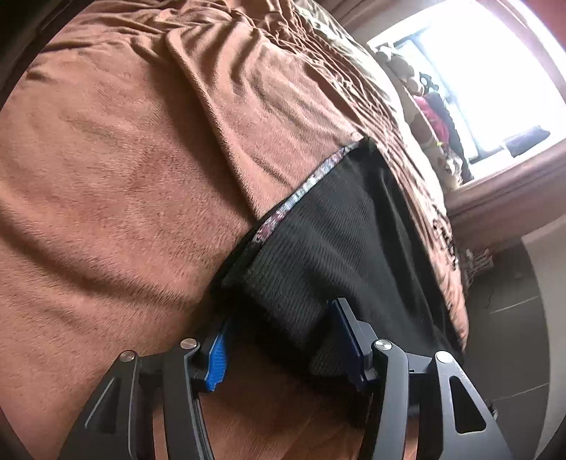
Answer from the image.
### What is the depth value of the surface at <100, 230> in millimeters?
about 70 mm

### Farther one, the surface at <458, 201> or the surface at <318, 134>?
the surface at <458, 201>

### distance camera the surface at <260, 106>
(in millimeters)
about 176 mm

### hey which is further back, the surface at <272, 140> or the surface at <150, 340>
the surface at <272, 140>

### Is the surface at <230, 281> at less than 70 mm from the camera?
no

